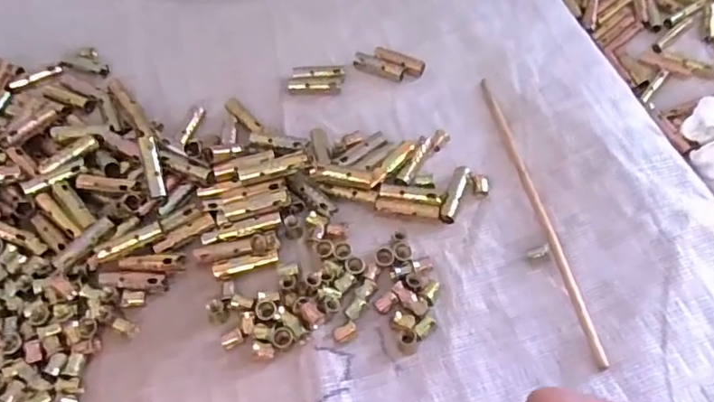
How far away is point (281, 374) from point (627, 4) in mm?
411

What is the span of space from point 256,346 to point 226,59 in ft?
0.796

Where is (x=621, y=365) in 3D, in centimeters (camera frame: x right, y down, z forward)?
(13.6, 8.5, 28.5)

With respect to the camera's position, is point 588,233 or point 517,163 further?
point 517,163

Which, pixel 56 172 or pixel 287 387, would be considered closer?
pixel 287 387

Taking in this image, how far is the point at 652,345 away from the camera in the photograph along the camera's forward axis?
0.944ft

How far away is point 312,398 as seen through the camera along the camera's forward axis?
29.1 cm

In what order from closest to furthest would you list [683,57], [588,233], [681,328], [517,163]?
1. [681,328]
2. [588,233]
3. [517,163]
4. [683,57]

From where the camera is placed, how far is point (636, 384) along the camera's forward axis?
0.913 ft

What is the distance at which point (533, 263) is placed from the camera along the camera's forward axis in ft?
1.078

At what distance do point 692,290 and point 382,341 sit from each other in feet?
0.559

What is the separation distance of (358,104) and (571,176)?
15.8cm

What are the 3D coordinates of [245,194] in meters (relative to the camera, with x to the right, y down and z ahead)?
(-0.070, -0.004, 0.344)

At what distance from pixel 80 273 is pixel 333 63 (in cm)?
23.6

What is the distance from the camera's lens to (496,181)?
367mm

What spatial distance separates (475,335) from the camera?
12.27 inches

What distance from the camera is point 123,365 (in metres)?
0.306

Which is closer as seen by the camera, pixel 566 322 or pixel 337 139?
pixel 566 322

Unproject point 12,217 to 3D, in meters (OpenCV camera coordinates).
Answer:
(-0.223, 0.010, 0.350)

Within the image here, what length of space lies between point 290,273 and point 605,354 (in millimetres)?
179

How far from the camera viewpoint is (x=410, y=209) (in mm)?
349

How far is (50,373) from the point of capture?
29.6 centimetres

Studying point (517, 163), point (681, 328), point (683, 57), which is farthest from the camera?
point (683, 57)
